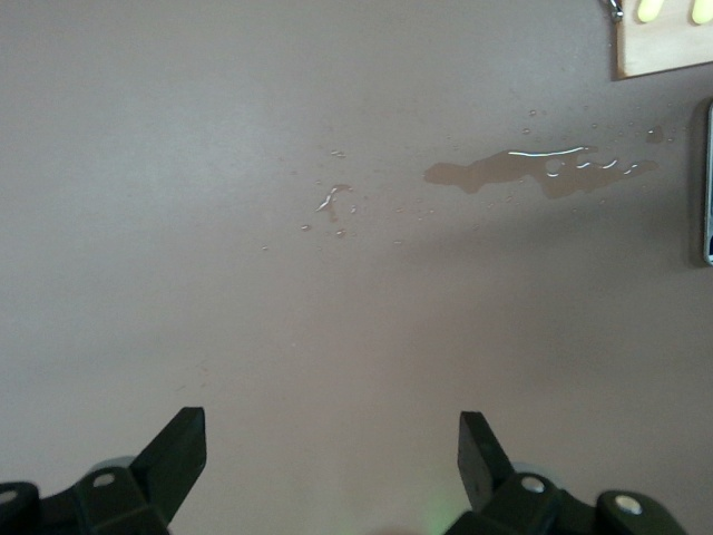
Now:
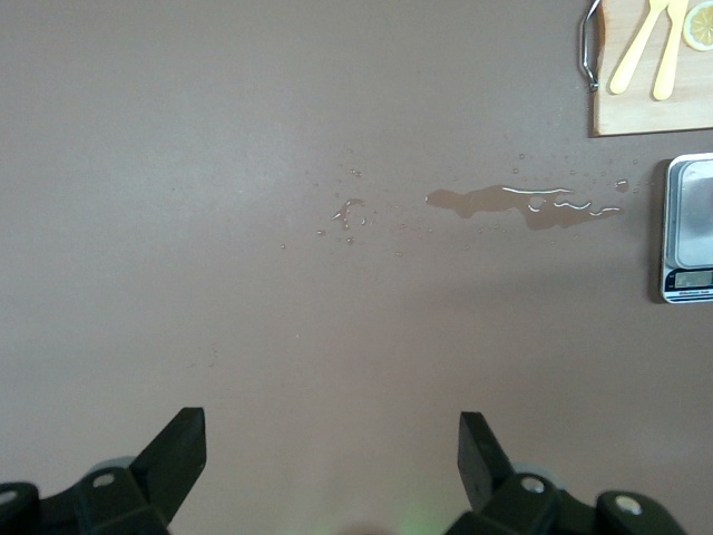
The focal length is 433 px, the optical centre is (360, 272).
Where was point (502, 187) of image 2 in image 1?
[512, 152]
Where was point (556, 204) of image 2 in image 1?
[577, 165]
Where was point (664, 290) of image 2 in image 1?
[709, 253]
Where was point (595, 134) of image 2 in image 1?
[620, 76]
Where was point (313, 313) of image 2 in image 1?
[308, 319]
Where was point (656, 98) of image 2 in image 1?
[696, 22]
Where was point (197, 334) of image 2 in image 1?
[182, 354]
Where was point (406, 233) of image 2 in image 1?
[404, 218]
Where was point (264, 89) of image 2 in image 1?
[217, 64]
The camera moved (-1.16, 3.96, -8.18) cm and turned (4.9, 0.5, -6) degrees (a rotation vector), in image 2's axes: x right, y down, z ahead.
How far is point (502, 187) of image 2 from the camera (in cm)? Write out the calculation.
In image 1: (512, 152)
Lens distortion: small
Without the rotation = (512, 152) rotated by (-4.9, -0.5, 6) degrees = (515, 207)
Shift in y = 207 − 187 = 20 px
Pixels from centre = 207 − 272 = -65 px
Depth = (focal length × move down − pixels from centre × move ahead) / shift = (433 × 3.96 − (-65) × (-8.18)) / 20 = (1714.68 − 531.7) / 20 = 1182.98 / 20 = 59.1 cm
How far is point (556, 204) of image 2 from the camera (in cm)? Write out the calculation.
In image 1: (577, 165)
Lens distortion: small
Without the rotation = (577, 165) rotated by (-4.9, -0.5, 6) degrees = (577, 226)
Shift in y = 226 − 204 = 22 px
Pixels from centre = 226 − 272 = -46 px
Depth = (focal length × move down − pixels from centre × move ahead) / shift = (433 × 3.96 − (-46) × (-8.18)) / 22 = (1714.68 − 376.28) / 22 = 1338.4 / 22 = 60.8 cm
